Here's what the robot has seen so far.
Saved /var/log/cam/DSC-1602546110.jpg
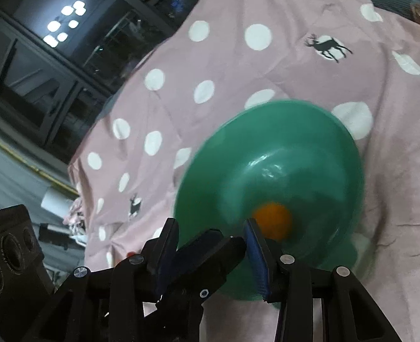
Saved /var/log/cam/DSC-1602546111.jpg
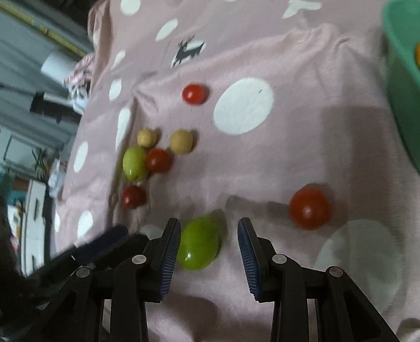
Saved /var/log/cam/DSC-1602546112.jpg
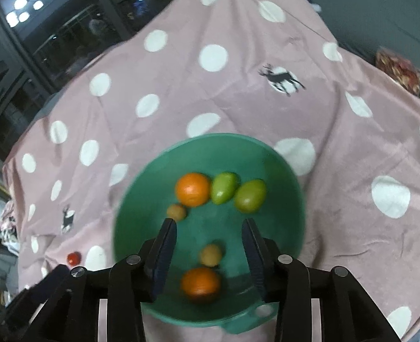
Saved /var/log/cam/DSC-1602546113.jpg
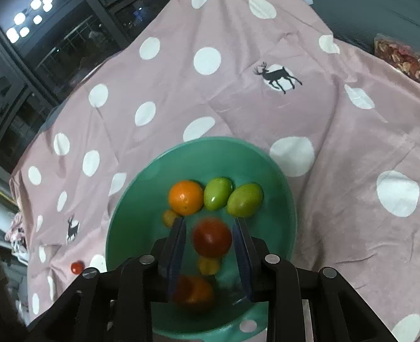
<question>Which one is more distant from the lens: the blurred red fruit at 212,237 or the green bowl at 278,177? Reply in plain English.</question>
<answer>Looking at the blurred red fruit at 212,237 and the green bowl at 278,177, the one further back is the green bowl.</answer>
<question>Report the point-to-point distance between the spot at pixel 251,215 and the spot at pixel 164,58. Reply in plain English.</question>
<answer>The actual distance between the spot at pixel 251,215 and the spot at pixel 164,58 is close to 17.2 in.</answer>
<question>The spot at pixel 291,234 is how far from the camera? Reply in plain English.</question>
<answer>From the lens, the spot at pixel 291,234 is about 4.7 in away.</answer>
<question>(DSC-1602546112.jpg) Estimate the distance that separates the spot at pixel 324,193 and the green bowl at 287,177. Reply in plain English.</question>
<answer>Taking depth into account, the spot at pixel 324,193 and the green bowl at 287,177 are 3.4 in apart.</answer>
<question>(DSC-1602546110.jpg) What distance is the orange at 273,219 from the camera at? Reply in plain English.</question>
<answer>The orange at 273,219 has a depth from the camera of 7.2 in.</answer>
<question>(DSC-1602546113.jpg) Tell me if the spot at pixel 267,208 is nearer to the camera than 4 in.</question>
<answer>No</answer>
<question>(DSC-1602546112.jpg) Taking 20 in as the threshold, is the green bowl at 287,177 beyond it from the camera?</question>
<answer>No</answer>
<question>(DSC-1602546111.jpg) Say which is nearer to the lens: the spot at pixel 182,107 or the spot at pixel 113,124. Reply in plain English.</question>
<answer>Looking at the spot at pixel 182,107 and the spot at pixel 113,124, the camera sits closer to the spot at pixel 182,107.</answer>
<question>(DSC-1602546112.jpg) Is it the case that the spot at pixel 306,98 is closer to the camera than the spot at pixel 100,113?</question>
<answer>Yes</answer>
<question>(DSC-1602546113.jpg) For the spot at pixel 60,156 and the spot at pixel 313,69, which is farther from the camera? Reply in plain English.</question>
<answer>Between the spot at pixel 60,156 and the spot at pixel 313,69, the one lying at greater depth is the spot at pixel 60,156.</answer>
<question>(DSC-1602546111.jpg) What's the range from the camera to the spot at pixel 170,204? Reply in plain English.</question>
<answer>The depth at the spot at pixel 170,204 is 7.8 in.</answer>
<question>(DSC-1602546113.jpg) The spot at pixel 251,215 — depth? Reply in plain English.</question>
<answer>The distance between the lens and the spot at pixel 251,215 is 8.3 in.</answer>
